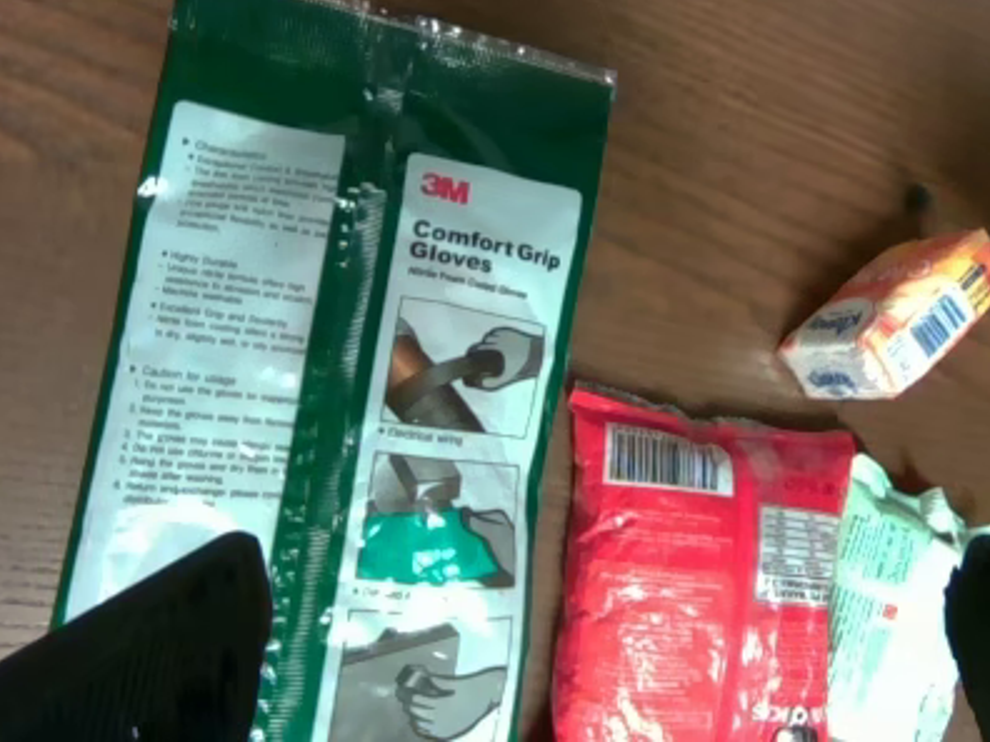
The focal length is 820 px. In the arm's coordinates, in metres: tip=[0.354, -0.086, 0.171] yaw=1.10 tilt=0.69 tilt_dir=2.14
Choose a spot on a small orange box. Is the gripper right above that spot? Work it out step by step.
Small orange box: at (901, 313)
Spot straight below the gripper: (386, 467)
Offset right in the image ≈ 0.164 m
Offset up in the image ≈ 0.051 m
Image right, in the arm's axes = (cos(yaw), sin(yaw)) = (cos(1.10), sin(1.10)) = (0.454, 0.891)
Image up, in the arm's axes = (-sin(yaw), cos(yaw)) = (-0.891, 0.454)
Move = offset right × image right + offset up × image up = 0.164 × (0.454, 0.891) + 0.051 × (-0.891, 0.454) = (0.029, 0.169) m
New position = tip + move = (0.354, -0.086) + (0.029, 0.169) = (0.383, 0.083) m
Distance to move = √(0.029² + 0.169²) = 0.171 m
Lined up (within 0.02 m)? 0.171 ≥ 0.02, so no
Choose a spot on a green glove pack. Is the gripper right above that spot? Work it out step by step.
Green glove pack: at (366, 191)
Spot straight below the gripper: (386, 467)
Offset right in the image ≈ -0.010 m
Offset up in the image ≈ 0.085 m
Image right, in the arm's axes = (cos(yaw), sin(yaw)) = (cos(1.10), sin(1.10)) = (0.454, 0.891)
Image up, in the arm's axes = (-sin(yaw), cos(yaw)) = (-0.891, 0.454)
Move = offset right × image right + offset up × image up = -0.010 × (0.454, 0.891) + 0.085 × (-0.891, 0.454) = (-0.080, 0.030) m
New position = tip + move = (0.354, -0.086) + (-0.080, 0.030) = (0.274, -0.056) m
Distance to move = √((-0.080)² + 0.030²) = 0.085 m
Lined up (within 0.02 m)? 0.085 ≥ 0.02, so no
